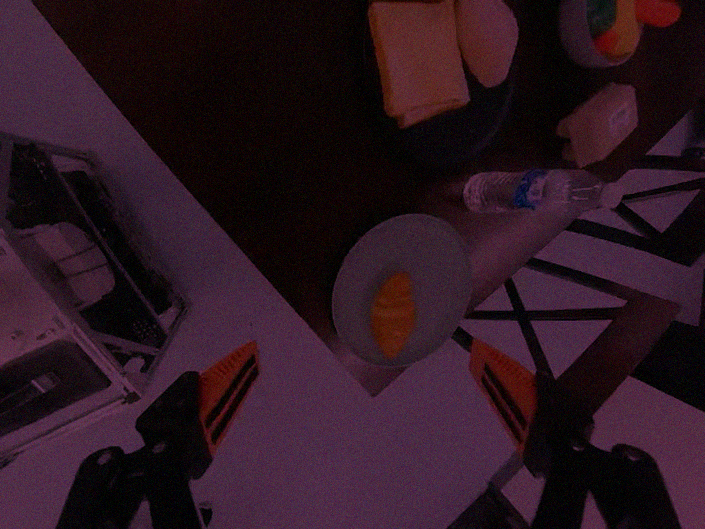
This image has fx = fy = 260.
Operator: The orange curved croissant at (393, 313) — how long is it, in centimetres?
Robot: Estimated 13.5cm.
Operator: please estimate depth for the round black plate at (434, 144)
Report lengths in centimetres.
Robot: 38.1cm.
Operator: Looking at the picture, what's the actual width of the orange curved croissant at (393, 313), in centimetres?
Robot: Maybe 6.8cm.
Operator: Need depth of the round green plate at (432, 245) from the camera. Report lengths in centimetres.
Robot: It's 42.7cm away.
